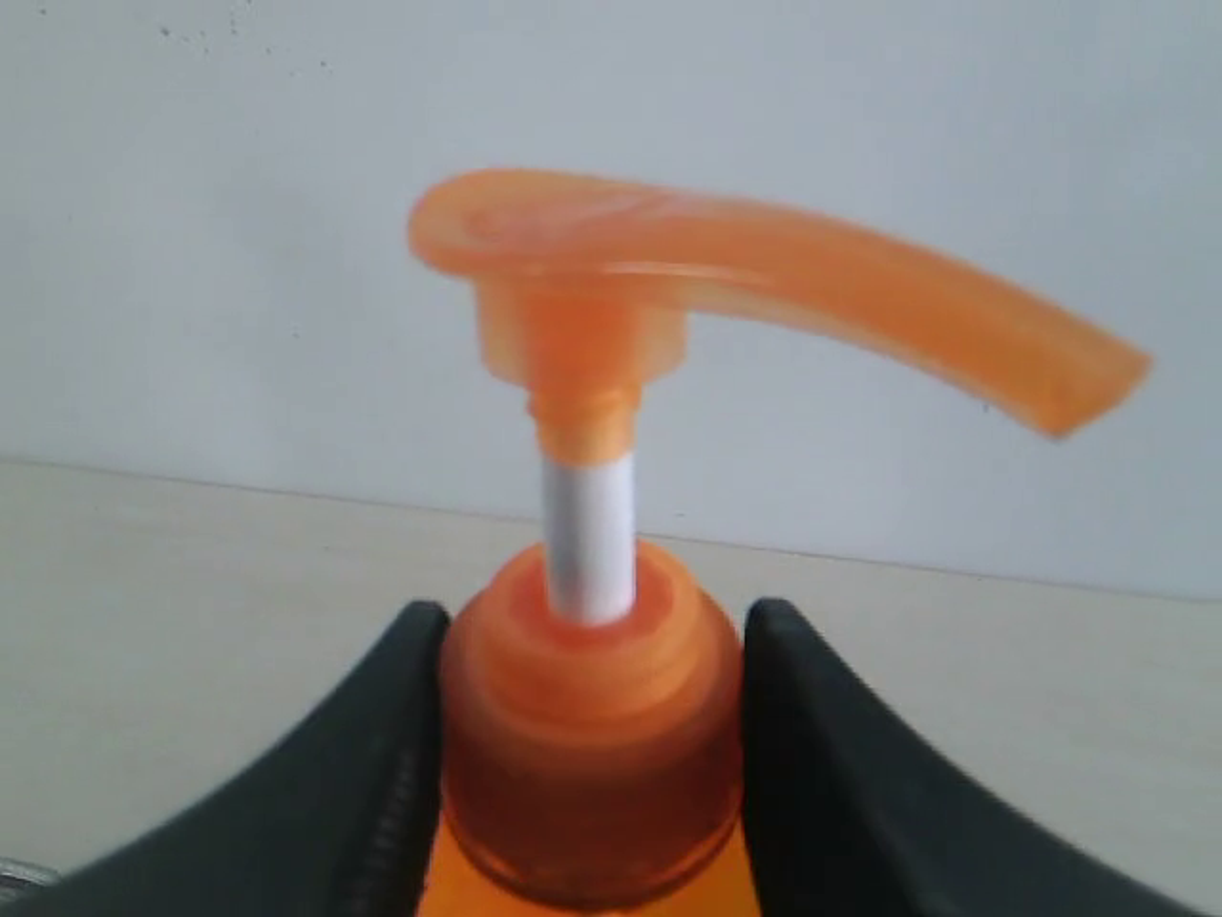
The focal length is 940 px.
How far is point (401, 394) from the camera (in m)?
0.544
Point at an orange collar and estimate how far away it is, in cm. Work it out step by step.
Position in the image: (594, 747)
Endpoints: (446, 730), (738, 724)
Size in pixels = √((738 − 446)² + (730 − 724)²) = 292 px
Real size ≈ 3.1 cm
Depth = focal length × real size / size in pixels = 940 × 3.1 / 292 = 10.0 cm
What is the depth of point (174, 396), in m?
0.585
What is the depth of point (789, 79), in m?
0.396
